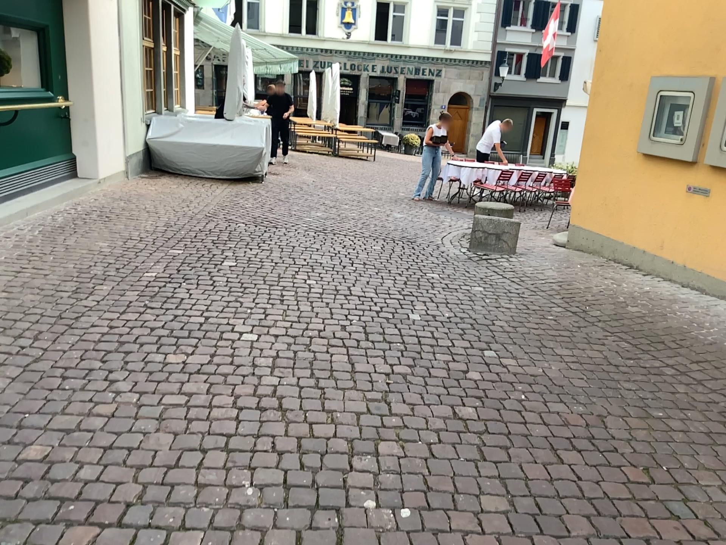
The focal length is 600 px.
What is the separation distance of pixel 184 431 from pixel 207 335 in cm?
106

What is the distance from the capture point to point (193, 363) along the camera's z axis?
308 cm

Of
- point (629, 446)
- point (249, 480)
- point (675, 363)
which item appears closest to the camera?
point (249, 480)

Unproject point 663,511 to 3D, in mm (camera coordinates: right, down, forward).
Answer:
(1121, 870, 2207)

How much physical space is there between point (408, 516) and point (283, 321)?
1.94m

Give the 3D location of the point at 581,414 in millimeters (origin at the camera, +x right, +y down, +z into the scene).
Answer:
(1075, 678, 2893)

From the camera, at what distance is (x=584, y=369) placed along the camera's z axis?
3457mm

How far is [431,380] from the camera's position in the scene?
313 cm

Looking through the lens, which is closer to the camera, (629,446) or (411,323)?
(629,446)

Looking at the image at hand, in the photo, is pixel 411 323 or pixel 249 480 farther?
pixel 411 323

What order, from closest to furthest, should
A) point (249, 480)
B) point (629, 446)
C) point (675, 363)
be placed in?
point (249, 480), point (629, 446), point (675, 363)

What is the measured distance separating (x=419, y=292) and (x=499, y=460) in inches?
93.1

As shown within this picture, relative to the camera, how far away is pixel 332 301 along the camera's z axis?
4.30 m

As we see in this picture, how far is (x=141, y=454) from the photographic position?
229 cm

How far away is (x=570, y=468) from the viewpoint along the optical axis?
2.42m

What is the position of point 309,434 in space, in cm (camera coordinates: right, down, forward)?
(-20, 67, 251)

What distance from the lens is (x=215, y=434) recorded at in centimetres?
245

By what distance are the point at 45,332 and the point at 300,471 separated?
1913 mm

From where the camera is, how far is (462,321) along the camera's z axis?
4125 millimetres

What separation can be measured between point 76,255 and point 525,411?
3707 mm

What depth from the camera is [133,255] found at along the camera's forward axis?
4965 millimetres

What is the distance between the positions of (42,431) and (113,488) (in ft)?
1.69
